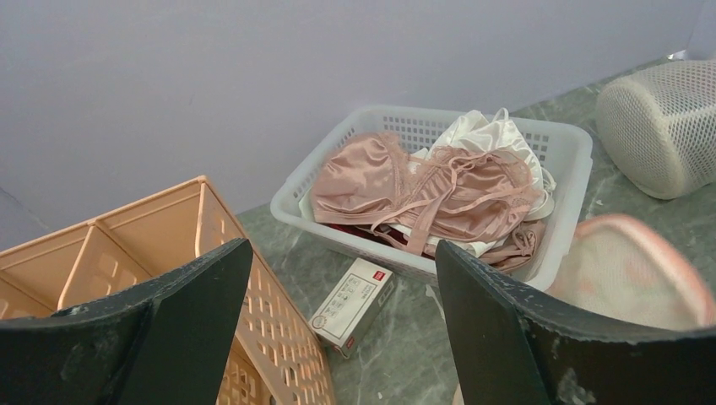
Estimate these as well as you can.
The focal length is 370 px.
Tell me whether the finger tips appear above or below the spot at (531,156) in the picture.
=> below
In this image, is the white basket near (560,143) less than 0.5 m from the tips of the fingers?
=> yes
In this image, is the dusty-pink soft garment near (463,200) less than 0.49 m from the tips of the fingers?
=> yes
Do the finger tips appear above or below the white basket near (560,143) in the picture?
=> below
